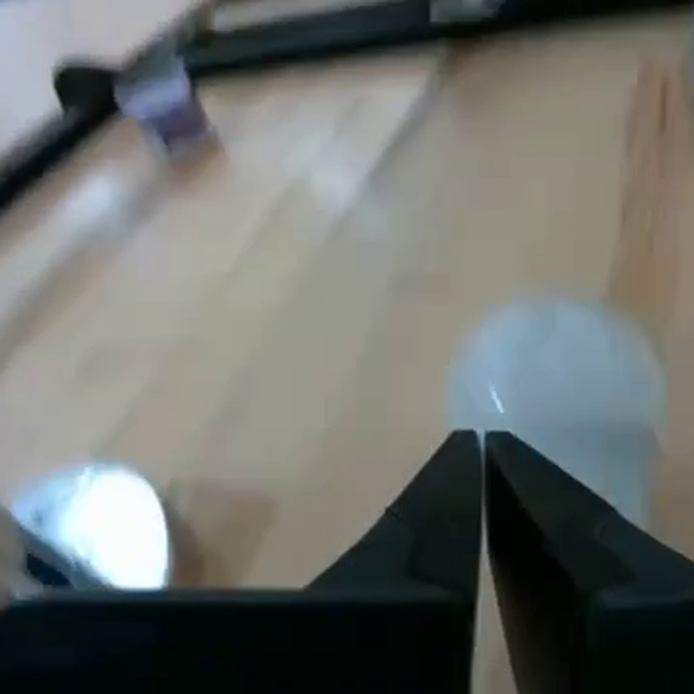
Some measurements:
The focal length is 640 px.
### From the fingertips, how far forward (along the gripper axis) is the bulb @ x=562, y=390? I need it in millimeters. No need to be exact.
45mm.

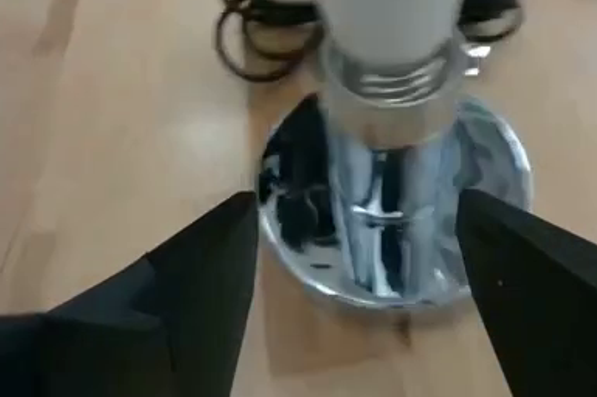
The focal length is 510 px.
### From the fingertips, how far forward (along the gripper axis) is the shiny round metal socket @ x=376, y=208? I need it in millimeters. No need to be exact.
50mm.

